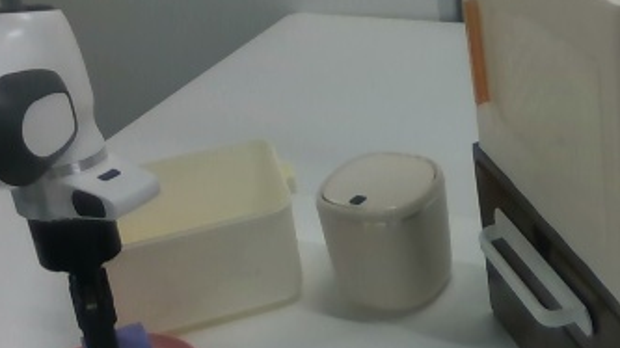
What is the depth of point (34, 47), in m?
0.92
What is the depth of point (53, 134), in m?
0.91
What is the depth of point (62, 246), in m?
1.00
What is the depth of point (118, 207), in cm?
96.4
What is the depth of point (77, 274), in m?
1.02
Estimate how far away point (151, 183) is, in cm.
99.8
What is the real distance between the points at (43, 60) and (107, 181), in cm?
11.5
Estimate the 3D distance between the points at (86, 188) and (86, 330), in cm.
13.2
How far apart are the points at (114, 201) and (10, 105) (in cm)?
12.7
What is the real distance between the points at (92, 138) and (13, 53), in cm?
11.1
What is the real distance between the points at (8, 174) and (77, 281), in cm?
16.5
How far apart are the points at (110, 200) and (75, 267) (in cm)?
9.3
